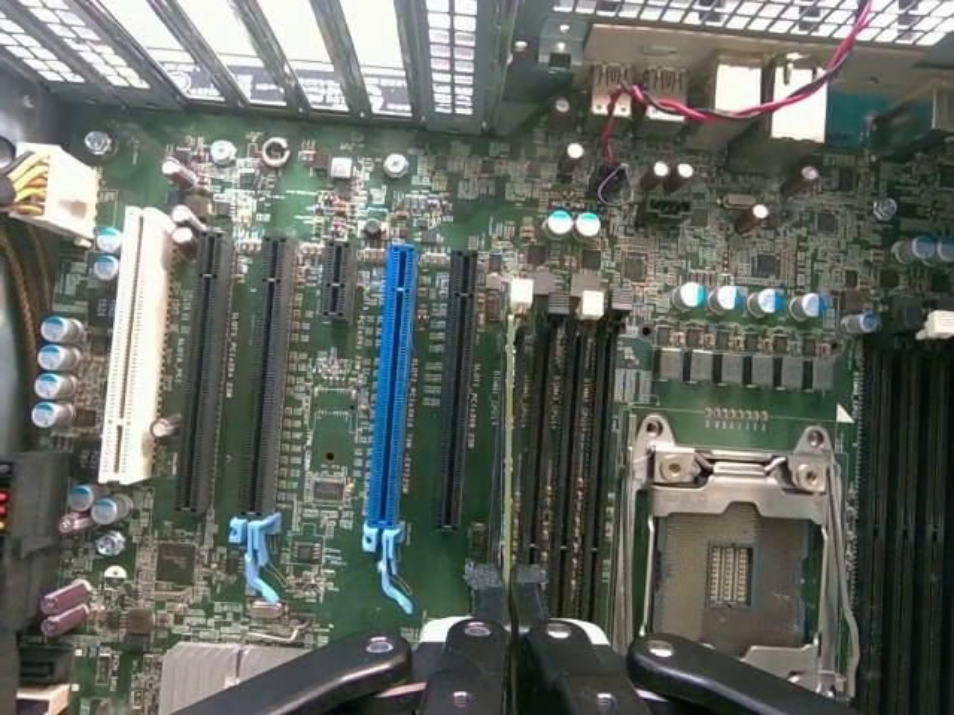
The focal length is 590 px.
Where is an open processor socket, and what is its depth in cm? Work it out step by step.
Location: (729, 551)
Edge pixels: (620, 545), (844, 561)
Size in pixels = √((844 − 620)² + (561 − 545)²) = 225 px
Physical size ≈ 7.6 cm
Distance from the camera = focal length × physical size ÷ size in pixels = 590 × 7.6 ÷ 225 = 19.9 cm
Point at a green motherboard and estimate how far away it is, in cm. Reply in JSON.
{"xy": [312, 194], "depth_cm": 19.8}
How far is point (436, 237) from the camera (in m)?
0.199
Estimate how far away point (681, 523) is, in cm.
19.4
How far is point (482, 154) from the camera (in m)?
0.201
